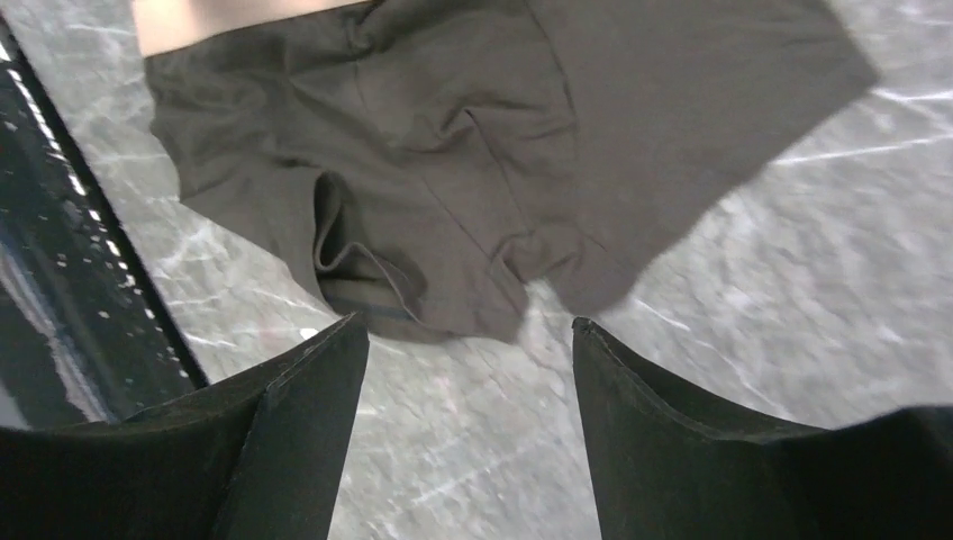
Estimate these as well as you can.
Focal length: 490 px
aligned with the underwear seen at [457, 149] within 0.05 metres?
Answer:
Yes.
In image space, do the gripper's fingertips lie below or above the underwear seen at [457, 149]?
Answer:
Below.
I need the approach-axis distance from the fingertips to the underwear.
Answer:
0.130 metres.
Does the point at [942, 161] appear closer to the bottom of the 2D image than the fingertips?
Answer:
No.
